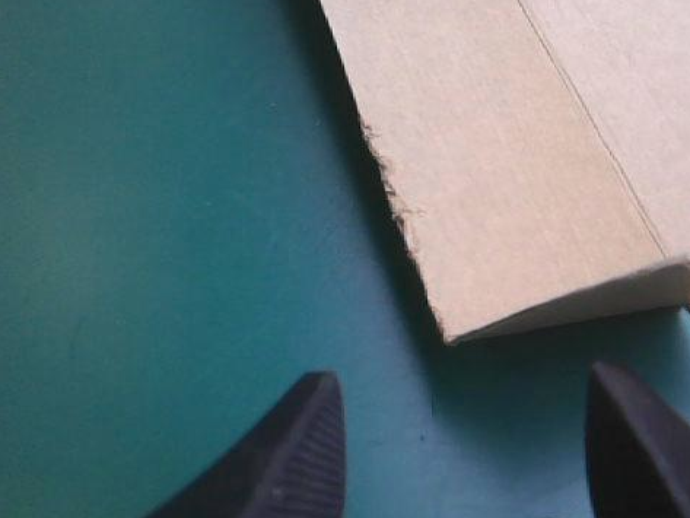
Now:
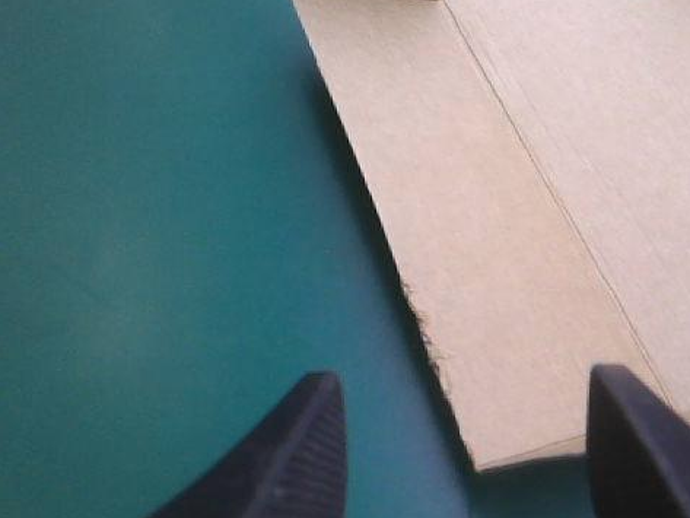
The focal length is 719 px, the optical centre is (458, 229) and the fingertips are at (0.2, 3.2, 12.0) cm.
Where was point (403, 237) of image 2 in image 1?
[366, 72]
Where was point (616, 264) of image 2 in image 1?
[622, 132]
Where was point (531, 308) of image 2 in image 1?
[520, 169]
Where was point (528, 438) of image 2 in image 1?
[513, 308]
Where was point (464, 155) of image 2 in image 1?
out of view
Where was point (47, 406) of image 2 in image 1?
out of view
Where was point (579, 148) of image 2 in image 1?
[583, 5]
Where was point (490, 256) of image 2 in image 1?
[472, 107]
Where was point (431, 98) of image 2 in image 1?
out of view
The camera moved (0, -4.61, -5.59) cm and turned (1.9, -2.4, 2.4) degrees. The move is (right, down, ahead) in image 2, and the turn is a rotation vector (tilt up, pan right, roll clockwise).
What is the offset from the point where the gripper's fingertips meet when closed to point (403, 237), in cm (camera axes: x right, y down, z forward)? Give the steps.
Same point in image 1: (366, 72)
Lens distortion: small
With the camera's turn undone = (366, 72) rotated by (-1.9, 2.4, -2.4) degrees = (391, 101)
Shift in y = 101 - 237 = -136 px
Pixels from centre = 101 - 229 = -128 px
Depth = (focal length * move down - pixels from centre * move ahead) / shift = (719 * (-4.61) - (-128) * (-5.59)) / (-136) = (-3314.59 - 715.52) / (-136) = -4030.11 / (-136) = 29.6 cm
Right of the camera = (x - centre x) * depth / focal length = (403 - 458) * 29.6 / 719 = -2.3 cm
Down from the camera = (y - centre y) * depth / focal length = (237 - 229) * 29.6 / 719 = 0.3 cm
Offset = (right, down, depth) - fingertips = (-2.3, 0.3, 29.6) - (0.2, 3.2, 12.0) = (-2.5, -2.9, 17.6) cm
If I closed now, would that point be between the fingertips? no
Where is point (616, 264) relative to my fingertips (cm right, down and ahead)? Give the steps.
Same point in image 1: (622, 132)
Lens distortion: small
With the camera's turn undone = (622, 132) rotated by (-1.9, 2.4, -2.4) degrees = (650, 148)
Shift in y = 148 - 264 = -116 px
Pixels from centre = 148 - 229 = -81 px
Depth = (focal length * move down - pixels from centre * move ahead) / shift = (719 * (-4.61) - (-81) * (-5.59)) / (-116) = (-3314.59 - 452.79) / (-116) = -3767.38 / (-116) = 32.5 cm
Right of the camera = (x - centre x) * depth / focal length = (616 - 458) * 32.5 / 719 = 7.1 cm
Down from the camera = (y - centre y) * depth / focal length = (264 - 229) * 32.5 / 719 = 1.6 cm
Offset = (right, down, depth) - fingertips = (7.1, 1.6, 32.5) - (0.2, 3.2, 12.0) = (6.9, -1.6, 20.5) cm
If I closed now, would that point be between the fingertips? no
